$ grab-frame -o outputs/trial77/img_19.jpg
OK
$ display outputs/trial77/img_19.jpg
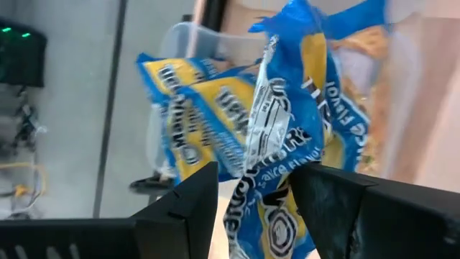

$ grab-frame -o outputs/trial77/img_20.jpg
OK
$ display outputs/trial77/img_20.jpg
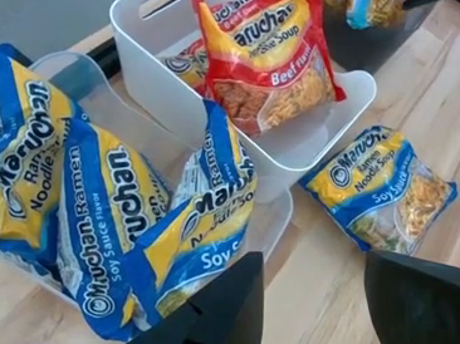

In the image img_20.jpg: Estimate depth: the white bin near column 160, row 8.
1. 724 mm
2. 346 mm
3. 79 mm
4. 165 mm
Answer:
2. 346 mm
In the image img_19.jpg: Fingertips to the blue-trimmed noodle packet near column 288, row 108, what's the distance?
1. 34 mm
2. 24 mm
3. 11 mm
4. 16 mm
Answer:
1. 34 mm
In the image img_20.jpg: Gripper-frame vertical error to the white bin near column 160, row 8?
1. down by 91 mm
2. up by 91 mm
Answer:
2. up by 91 mm
